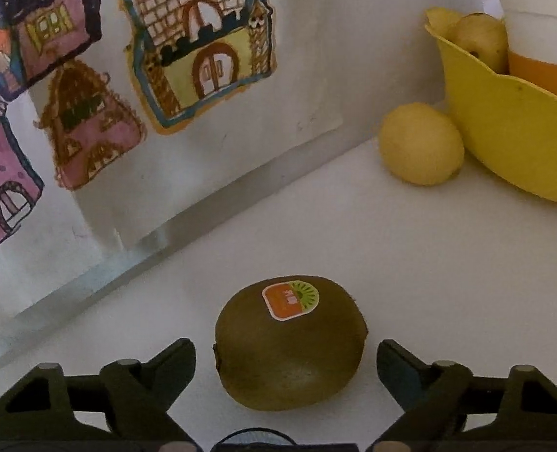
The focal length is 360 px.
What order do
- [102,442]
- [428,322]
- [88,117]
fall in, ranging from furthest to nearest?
[428,322]
[88,117]
[102,442]

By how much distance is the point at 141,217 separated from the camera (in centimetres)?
19.1

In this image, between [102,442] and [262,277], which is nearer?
[102,442]

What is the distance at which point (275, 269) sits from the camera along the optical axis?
0.209m

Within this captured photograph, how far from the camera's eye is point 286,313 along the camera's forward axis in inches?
5.21

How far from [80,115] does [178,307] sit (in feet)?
0.381

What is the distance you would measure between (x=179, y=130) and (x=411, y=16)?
0.201 metres

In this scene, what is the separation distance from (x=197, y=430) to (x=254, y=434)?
0.027m

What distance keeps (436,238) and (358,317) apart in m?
0.096

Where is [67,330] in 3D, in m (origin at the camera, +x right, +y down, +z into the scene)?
(-0.131, 0.062, 0.192)

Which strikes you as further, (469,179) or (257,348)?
(469,179)

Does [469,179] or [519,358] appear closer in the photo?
[519,358]

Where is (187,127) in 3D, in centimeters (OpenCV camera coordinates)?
(-4.8, -5.3, 18.4)

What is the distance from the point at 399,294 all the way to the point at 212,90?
0.147 m

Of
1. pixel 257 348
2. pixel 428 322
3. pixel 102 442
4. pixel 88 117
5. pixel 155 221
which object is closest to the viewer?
pixel 102 442

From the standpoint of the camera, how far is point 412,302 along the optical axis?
0.181 m

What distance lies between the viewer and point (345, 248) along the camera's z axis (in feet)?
0.697

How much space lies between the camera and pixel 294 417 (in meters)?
0.147

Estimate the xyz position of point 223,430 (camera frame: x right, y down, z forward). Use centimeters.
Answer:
(-2.6, 9.2, 14.6)

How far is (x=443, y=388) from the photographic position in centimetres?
7.6

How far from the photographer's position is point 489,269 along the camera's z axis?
7.33 inches

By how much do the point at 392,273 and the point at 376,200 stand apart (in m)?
0.060

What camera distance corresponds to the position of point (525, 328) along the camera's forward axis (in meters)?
0.156
